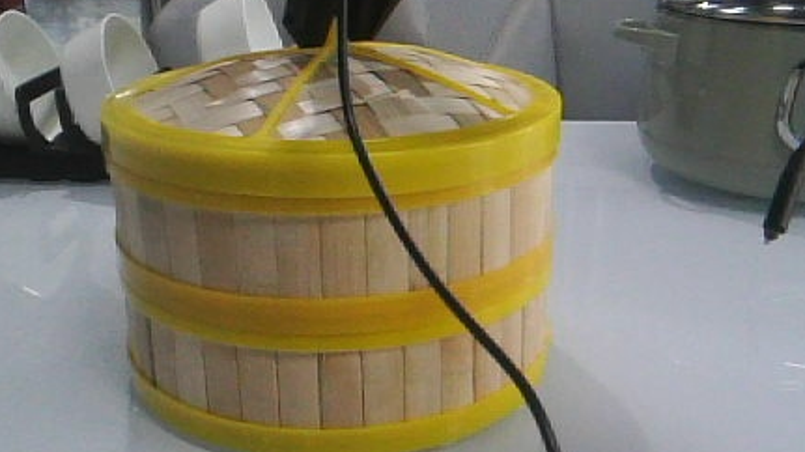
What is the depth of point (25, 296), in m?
0.572
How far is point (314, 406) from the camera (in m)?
0.390
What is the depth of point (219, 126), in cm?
37.9
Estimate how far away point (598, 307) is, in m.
0.551
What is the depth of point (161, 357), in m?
0.417
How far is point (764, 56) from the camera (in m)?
0.648
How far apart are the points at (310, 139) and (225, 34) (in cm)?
40.1
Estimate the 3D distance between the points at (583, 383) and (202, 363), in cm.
19.4
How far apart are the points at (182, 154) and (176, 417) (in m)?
0.124
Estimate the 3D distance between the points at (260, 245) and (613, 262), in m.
0.317
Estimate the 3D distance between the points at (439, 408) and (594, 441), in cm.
7.6
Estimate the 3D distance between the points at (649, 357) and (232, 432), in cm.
22.9
